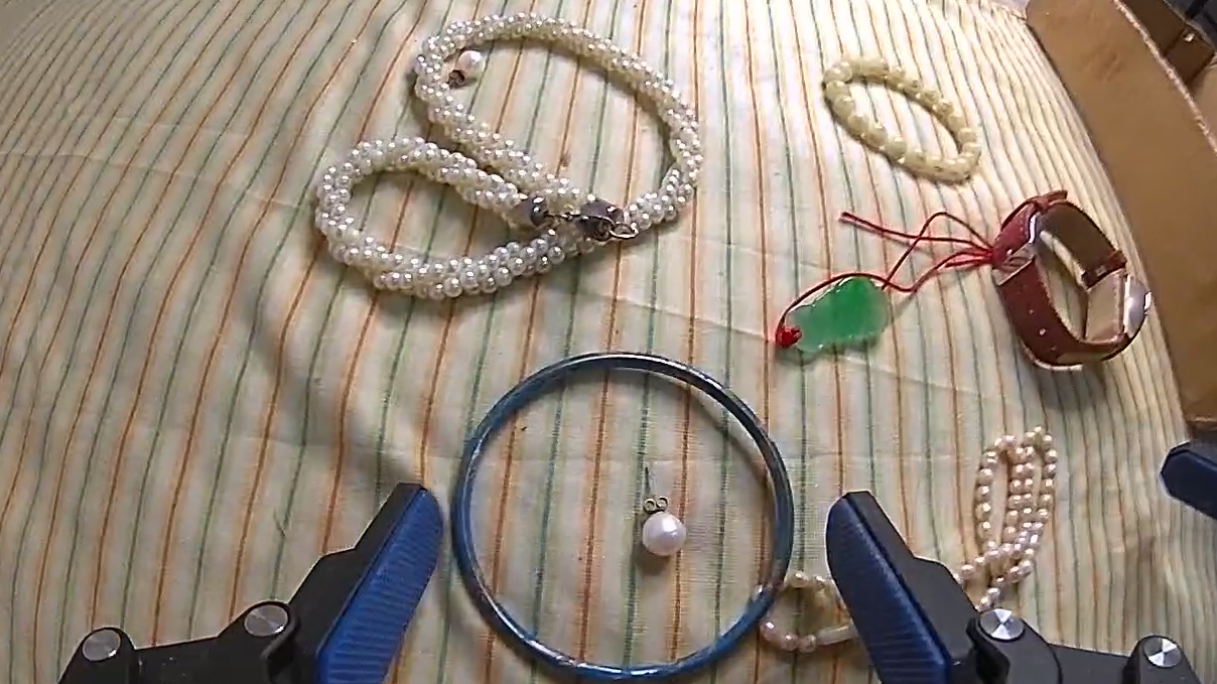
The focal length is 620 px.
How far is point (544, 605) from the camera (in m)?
0.115
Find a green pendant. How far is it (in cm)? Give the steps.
Position in the image: (851, 313)
Opposite edges: (832, 285), (848, 347)
Span in pixels = √((848 - 832)² + (347 - 285)²) = 64 px
Actual span ≈ 1.6 cm
Distance = focal length · actual span / span in pixels = 620 · 1.6 / 64 = 15.5 cm
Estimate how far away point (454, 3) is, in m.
0.181
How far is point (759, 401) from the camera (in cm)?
14.1
